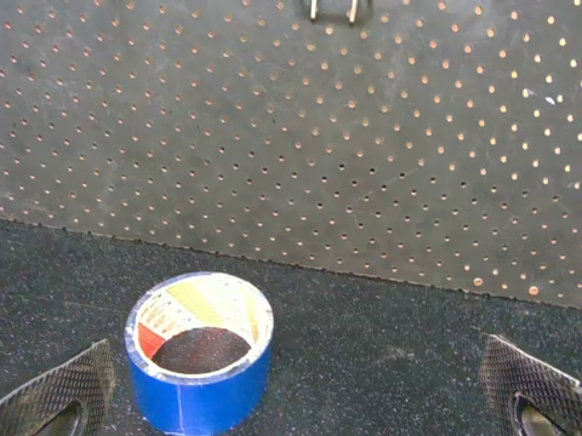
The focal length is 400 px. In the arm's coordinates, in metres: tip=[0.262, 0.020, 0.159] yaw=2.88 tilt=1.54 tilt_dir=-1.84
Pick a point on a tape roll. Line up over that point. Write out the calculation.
Tape roll: at (192, 403)
Spot straight below the gripper: below the picture
Gap right in the picture: about -0.044 m
Gap up in the picture: about 0.062 m
Picture right, in the arm's axes = (cos(yaw), sin(yaw)) = (cos(2.88), sin(2.88)) = (-0.966, 0.259)
Picture up, in the arm's axes = (-sin(yaw), cos(yaw)) = (-0.259, -0.966)
Move = gap right * picture right + gap up * picture up = -0.044 * (-0.966, 0.259) + 0.062 * (-0.259, -0.966) = (0.026, -0.071) m
New position = tip + move = (0.262, 0.020) + (0.026, -0.071) = (0.288, -0.051) m
Length of the move = sqrt(0.026^2 + (-0.071)^2) = 0.076 m
Lined up before moving (within 0.02 m)? 0.076 >= 0.02, so no
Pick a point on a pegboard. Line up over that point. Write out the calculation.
Pegboard: at (437, 144)
Spot straight below the gripper: below the picture
Gap right in the picture: about 0.110 m
Gap up in the picture: about 0.239 m
Picture right, in the arm's axes = (cos(yaw), sin(yaw)) = (cos(2.88), sin(2.88)) = (-0.966, 0.259)
Picture up, in the arm's axes = (-sin(yaw), cos(yaw)) = (-0.259, -0.966)
Move = gap right * picture right + gap up * picture up = 0.110 * (-0.966, 0.259) + 0.239 * (-0.259, -0.966) = (-0.168, -0.202) m
New position = tip + move = (0.262, 0.020) + (-0.168, -0.202) = (0.094, -0.182) m
Length of the move = sqrt((-0.168)^2 + (-0.202)^2) = 0.263 m
Lined up before moving (within 0.02 m)? 0.263 >= 0.02, so no
